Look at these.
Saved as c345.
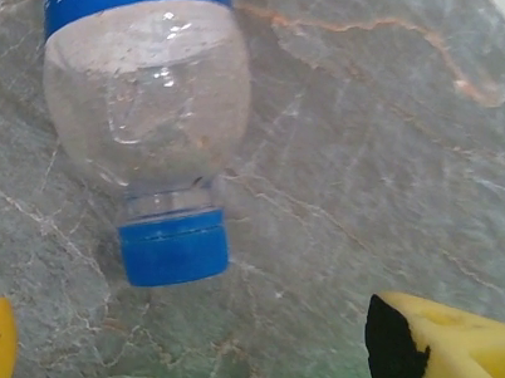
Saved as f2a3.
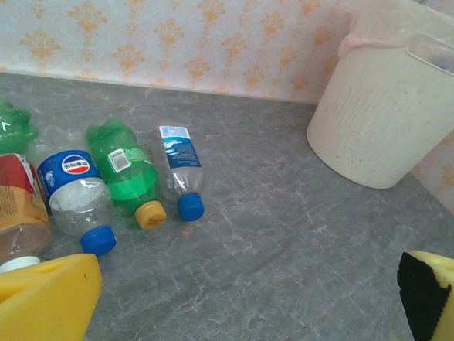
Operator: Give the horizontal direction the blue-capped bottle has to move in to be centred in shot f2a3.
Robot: right
